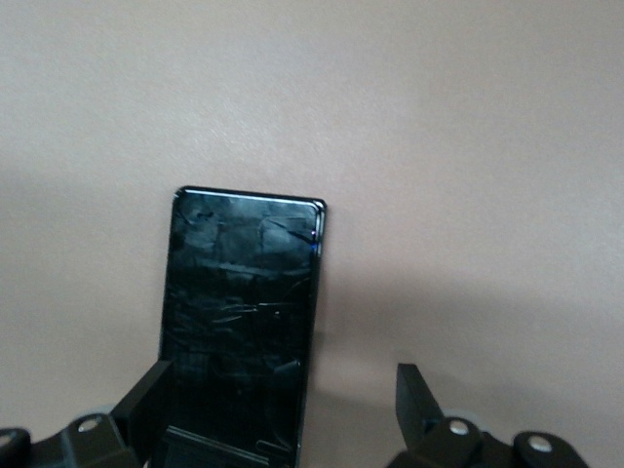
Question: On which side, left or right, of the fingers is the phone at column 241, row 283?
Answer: left

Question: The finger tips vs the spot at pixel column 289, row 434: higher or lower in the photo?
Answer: higher

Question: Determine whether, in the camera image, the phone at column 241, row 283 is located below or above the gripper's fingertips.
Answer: above

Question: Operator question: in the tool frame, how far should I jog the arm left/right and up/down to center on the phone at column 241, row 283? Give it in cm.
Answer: left: 2.4, up: 3.5

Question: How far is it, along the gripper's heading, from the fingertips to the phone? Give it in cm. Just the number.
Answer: 2.2

